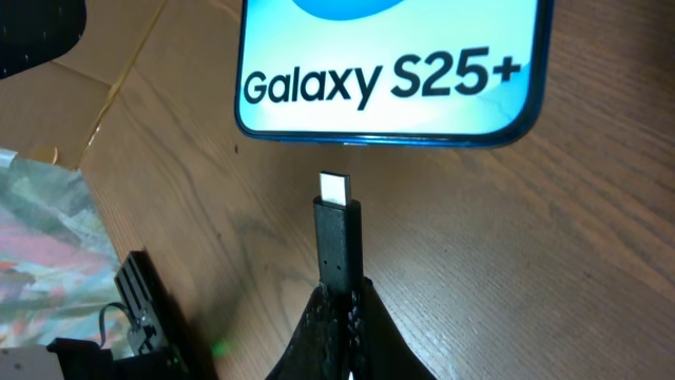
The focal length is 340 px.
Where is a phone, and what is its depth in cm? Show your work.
Location: (366, 72)
Edges: (237, 73), (544, 73)
Span in the image = 544 − 237 = 307 px
Real span ≈ 7.2 cm
Depth = focal length × real span / span in the image = 340 × 7.2 / 307 = 8.0 cm
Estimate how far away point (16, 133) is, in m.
0.665
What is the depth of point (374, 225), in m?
0.342
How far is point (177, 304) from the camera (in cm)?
48.0
